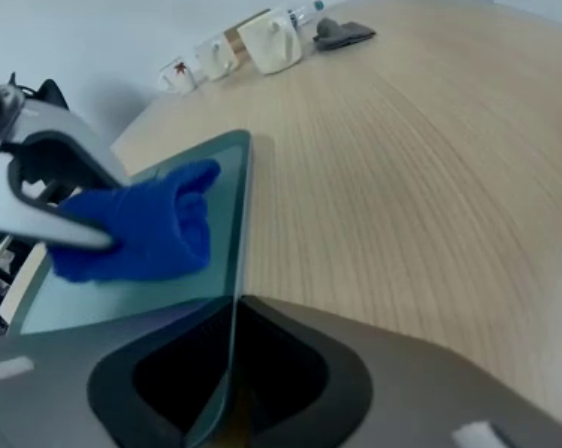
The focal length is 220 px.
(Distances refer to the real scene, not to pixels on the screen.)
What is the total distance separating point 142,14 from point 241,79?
0.679 m

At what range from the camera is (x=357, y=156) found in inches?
5.84

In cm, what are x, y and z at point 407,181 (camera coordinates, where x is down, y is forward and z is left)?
(-2.3, 12.3, -7.3)

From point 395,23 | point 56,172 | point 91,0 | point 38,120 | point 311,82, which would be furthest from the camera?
point 91,0

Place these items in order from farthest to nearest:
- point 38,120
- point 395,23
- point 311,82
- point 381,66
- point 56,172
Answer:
point 395,23, point 311,82, point 381,66, point 56,172, point 38,120

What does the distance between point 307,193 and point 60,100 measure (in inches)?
37.04

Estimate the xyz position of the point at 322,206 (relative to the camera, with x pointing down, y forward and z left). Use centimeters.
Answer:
(-1.0, 13.7, -2.5)

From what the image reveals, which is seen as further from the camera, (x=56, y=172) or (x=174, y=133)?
(x=174, y=133)

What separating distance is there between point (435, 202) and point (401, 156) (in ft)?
0.132

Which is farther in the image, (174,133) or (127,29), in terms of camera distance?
(127,29)

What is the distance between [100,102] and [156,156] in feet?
3.106

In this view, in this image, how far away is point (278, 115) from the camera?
223mm

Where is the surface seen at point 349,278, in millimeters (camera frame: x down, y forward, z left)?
(26, 107, -32)

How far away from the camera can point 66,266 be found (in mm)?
125

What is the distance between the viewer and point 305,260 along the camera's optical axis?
12.1 centimetres

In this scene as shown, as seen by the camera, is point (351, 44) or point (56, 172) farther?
point (351, 44)

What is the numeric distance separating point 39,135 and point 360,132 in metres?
0.229

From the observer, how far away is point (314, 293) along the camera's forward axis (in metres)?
0.109

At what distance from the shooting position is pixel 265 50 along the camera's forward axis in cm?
28.2

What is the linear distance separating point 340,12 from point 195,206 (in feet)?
2.192

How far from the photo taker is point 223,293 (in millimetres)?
134

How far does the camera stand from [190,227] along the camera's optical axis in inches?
5.15

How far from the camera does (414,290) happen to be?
9.3 centimetres
